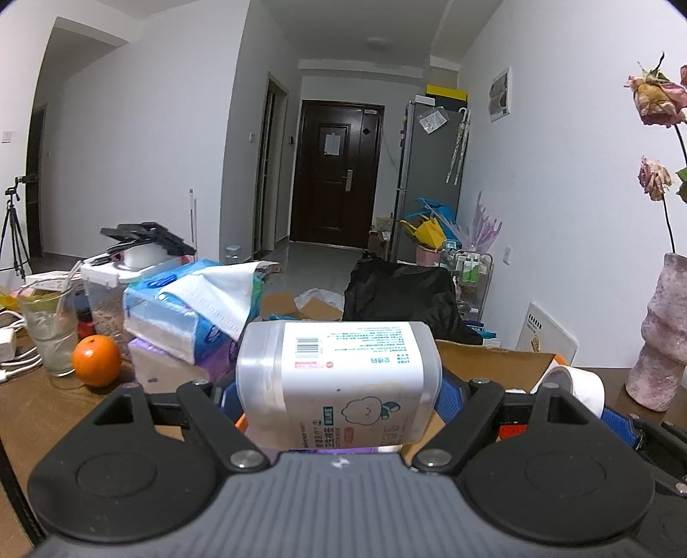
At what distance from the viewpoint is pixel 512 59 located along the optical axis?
4.726ft

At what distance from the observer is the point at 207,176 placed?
2.361m

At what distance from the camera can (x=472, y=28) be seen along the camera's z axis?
6.472 ft

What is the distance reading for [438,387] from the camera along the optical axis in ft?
0.400

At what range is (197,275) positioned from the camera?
316 mm

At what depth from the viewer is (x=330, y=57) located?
3567 mm

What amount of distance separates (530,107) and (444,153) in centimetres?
132.5

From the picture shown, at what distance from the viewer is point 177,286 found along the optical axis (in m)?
0.281

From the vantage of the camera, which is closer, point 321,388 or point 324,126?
point 321,388

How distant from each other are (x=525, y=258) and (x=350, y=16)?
2.862 meters

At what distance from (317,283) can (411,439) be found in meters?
2.952

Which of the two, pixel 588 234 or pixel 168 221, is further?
pixel 168 221

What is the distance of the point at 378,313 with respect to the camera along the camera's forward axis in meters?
1.401

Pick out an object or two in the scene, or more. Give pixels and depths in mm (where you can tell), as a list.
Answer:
- white plastic wipes container [339, 378]: 118 mm
- orange cardboard box [494, 359]: 356 mm
- brown table [47, 412]
- glass [45, 333]
- food container [107, 296]: 315 mm

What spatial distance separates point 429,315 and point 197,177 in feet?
6.974

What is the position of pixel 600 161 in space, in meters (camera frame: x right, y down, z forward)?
(0.911, -0.443, 0.795)

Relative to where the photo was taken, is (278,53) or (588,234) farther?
(278,53)

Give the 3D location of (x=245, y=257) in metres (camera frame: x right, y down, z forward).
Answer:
(-0.998, -0.297, 3.208)
